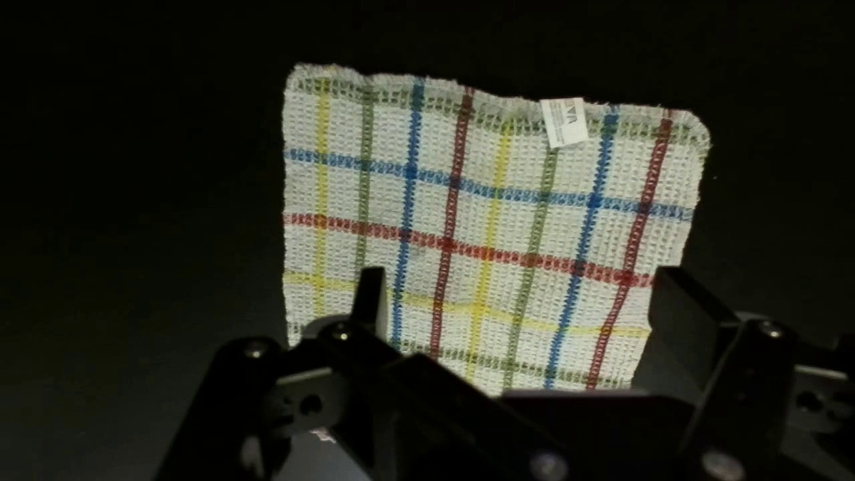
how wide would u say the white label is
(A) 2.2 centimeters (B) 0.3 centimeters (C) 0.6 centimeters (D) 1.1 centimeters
A

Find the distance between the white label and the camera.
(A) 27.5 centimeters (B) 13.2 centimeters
A

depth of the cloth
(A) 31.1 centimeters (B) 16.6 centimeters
A

